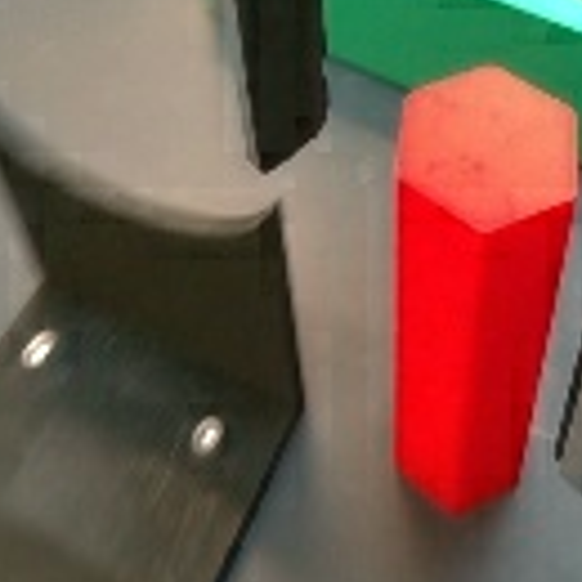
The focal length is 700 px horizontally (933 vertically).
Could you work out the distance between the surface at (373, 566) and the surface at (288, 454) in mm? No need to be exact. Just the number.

46

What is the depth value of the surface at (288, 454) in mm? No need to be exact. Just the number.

255

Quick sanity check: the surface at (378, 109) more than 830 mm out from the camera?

No.

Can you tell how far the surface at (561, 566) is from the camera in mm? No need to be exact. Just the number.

218

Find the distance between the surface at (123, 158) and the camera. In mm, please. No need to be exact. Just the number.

355

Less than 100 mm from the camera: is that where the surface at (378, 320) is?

No.

